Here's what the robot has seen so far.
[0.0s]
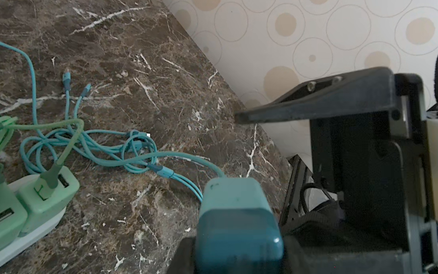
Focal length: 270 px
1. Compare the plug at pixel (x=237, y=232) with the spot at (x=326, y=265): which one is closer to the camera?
plug at pixel (x=237, y=232)
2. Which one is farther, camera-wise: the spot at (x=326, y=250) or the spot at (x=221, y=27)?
spot at (x=221, y=27)
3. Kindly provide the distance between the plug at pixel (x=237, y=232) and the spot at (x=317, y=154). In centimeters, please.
12.6
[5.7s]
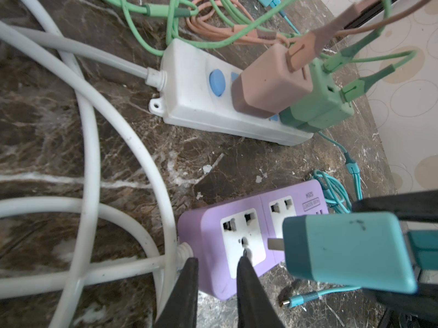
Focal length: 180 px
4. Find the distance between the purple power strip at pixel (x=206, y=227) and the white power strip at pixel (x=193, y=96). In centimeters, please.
8.0
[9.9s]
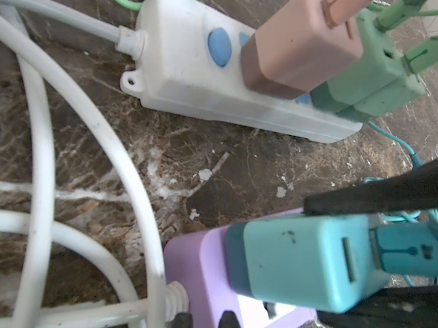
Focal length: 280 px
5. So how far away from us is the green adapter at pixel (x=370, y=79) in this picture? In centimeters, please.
16.8
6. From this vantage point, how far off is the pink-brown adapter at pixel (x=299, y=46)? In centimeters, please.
12.7
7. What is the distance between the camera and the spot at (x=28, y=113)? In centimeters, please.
11.0
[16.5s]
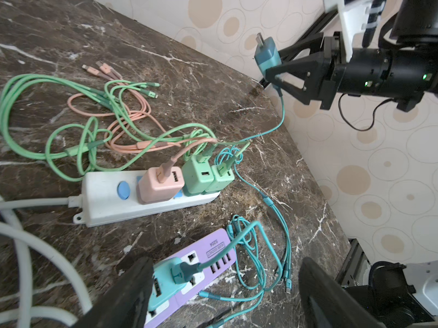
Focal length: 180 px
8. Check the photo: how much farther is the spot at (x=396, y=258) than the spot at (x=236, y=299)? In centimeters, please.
33.6
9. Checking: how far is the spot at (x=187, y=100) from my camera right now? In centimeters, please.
42.7
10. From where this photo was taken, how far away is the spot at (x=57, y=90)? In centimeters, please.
25.8
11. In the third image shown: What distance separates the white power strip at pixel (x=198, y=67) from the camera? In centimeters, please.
13.6
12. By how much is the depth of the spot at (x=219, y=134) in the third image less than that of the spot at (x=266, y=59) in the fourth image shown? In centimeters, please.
10.0
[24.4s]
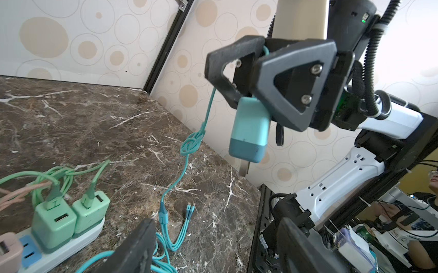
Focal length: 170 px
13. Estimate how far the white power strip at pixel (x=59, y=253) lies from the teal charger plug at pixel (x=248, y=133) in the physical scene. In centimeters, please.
27.2
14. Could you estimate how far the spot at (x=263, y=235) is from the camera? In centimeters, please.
47.8
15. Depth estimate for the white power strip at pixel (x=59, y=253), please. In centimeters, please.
21.4
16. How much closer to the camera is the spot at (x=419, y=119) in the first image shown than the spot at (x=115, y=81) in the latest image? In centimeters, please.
57.9
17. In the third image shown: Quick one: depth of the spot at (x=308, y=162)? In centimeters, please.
22.5
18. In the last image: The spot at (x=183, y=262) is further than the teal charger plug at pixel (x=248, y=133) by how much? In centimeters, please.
19.1
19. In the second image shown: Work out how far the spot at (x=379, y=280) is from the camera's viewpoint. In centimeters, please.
6.6
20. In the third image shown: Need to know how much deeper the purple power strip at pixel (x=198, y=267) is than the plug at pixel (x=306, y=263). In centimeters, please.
2.1
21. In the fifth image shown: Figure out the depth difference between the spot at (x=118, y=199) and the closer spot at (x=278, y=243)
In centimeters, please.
24.3
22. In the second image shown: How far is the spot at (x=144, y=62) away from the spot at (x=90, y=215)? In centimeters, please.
11.2
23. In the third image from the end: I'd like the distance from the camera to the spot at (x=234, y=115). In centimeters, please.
16.8
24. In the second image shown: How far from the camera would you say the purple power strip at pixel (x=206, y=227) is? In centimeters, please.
10.7
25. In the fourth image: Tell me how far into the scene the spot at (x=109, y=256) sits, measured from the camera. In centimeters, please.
20.6
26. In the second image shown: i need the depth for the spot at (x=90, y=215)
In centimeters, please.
8.7
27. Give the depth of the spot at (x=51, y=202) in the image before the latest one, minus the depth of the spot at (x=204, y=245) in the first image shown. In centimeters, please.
10.6
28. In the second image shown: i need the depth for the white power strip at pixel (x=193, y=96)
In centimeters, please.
12.5
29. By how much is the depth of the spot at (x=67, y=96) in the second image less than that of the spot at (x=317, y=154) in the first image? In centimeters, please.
8.3
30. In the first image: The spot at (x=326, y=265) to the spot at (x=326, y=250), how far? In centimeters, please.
0.7
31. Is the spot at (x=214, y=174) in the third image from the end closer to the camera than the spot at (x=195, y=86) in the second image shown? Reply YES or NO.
NO
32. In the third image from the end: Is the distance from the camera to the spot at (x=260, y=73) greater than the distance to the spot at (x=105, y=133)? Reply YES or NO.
YES
